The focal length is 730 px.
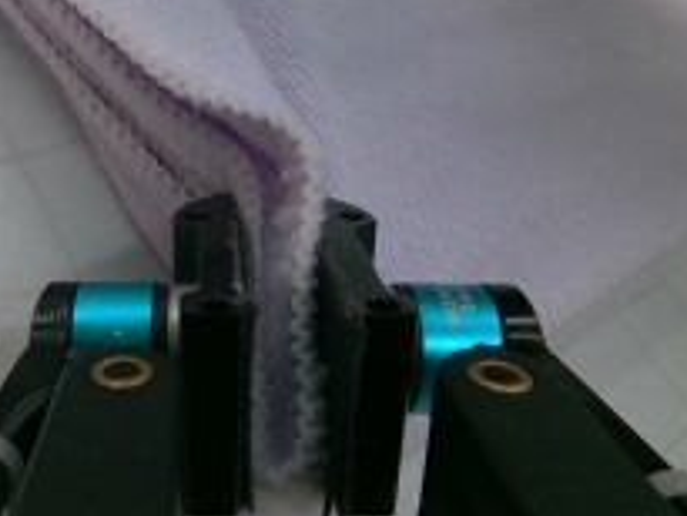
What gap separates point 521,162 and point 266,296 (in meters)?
0.10

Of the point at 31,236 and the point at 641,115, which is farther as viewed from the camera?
the point at 641,115

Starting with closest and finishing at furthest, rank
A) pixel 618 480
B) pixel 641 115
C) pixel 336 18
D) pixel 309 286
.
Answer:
1. pixel 618 480
2. pixel 309 286
3. pixel 336 18
4. pixel 641 115

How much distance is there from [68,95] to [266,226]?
0.139 ft

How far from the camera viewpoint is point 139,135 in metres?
0.10

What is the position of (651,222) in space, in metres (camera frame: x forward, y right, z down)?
(0.183, 0.069, -0.008)

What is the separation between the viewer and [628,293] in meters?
0.17

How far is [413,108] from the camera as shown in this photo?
0.16 meters

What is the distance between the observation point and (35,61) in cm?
11.6

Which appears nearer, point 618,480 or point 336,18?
point 618,480

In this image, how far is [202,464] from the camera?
75mm

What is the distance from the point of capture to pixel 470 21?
190mm

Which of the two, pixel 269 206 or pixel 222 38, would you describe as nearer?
pixel 269 206

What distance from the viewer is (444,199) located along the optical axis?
146mm

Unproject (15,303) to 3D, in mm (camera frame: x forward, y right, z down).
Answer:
(100, -48, 7)

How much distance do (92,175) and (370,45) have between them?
84 millimetres

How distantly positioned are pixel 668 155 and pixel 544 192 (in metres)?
0.05

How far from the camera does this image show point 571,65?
0.660ft

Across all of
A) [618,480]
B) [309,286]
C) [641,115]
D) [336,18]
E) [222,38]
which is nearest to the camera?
[618,480]

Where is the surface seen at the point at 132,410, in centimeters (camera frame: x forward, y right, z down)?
(6.2, -1.8, 1.3)

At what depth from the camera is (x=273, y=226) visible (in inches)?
3.75

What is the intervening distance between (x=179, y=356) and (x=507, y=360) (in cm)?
3.2

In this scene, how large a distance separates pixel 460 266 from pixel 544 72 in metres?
0.08
